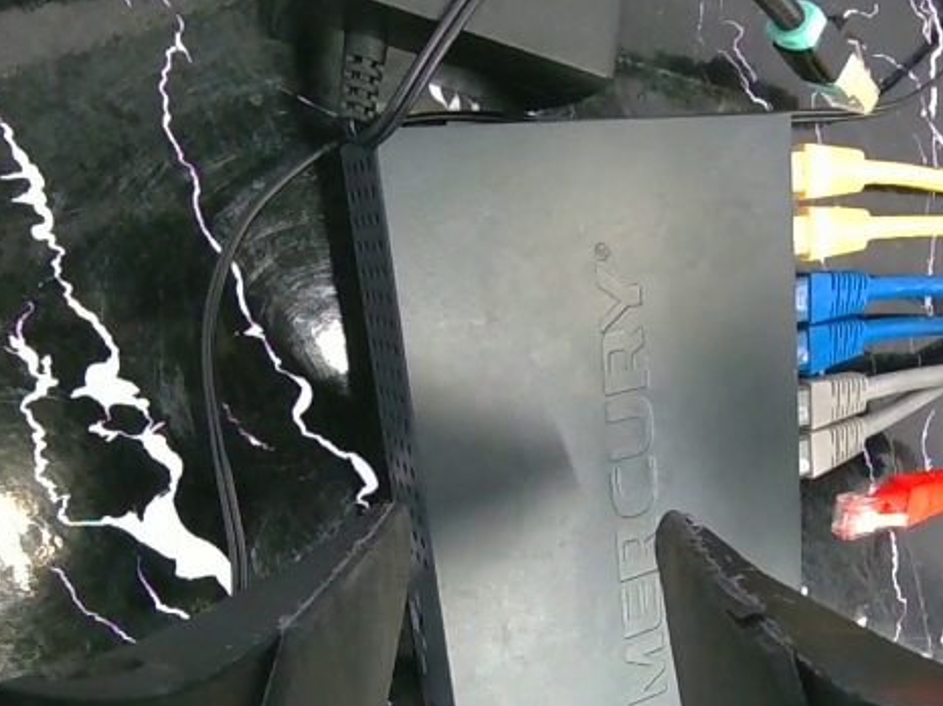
With 12 o'clock as straight ahead, which is closer to the direction of the red plug for a viewer at the camera looking where it looks: 3 o'clock or 9 o'clock?
3 o'clock
To set a sponge in the opposite half of the image from the red plug, should the robot put it in the left or right half?
left
In a NumPy image array indexed as img[row, col] with row 0 at the top, is the row index of the red plug larger than that of the switch?
yes
